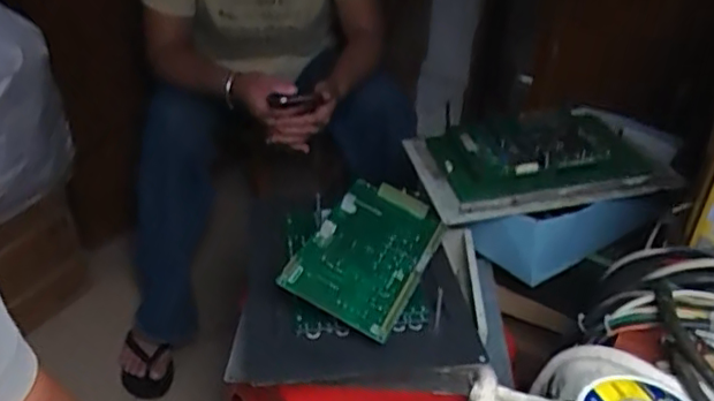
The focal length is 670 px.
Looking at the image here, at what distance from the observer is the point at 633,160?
2.802 ft

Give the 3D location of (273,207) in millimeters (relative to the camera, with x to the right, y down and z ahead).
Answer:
(-107, 10, 849)

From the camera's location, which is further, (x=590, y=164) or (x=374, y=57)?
(x=374, y=57)

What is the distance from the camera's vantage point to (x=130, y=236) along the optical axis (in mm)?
1339

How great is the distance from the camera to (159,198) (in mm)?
1272

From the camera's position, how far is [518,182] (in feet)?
2.642

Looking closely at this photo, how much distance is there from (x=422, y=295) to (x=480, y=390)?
0.257 metres

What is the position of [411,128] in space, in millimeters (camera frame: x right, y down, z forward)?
(90, -119, 1098)

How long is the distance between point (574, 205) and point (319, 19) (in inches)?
26.58

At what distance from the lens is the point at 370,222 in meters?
0.719

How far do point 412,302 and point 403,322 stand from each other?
0.022 metres

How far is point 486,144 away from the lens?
0.833m

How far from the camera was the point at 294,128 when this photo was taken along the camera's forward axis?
39.08 inches

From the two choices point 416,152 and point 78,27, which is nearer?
point 416,152

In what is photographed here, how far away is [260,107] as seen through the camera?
100.9cm

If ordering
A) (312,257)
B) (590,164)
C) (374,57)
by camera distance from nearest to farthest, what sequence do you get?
(312,257) < (590,164) < (374,57)

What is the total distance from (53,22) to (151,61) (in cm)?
21.5

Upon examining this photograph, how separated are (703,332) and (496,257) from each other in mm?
345

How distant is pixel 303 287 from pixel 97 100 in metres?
0.806

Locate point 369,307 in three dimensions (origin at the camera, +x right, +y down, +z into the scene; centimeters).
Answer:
(1.2, 10.2, 63.9)

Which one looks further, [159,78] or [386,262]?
[159,78]

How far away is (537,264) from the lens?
80.2cm

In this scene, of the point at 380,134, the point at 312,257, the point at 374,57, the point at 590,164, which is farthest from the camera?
the point at 374,57
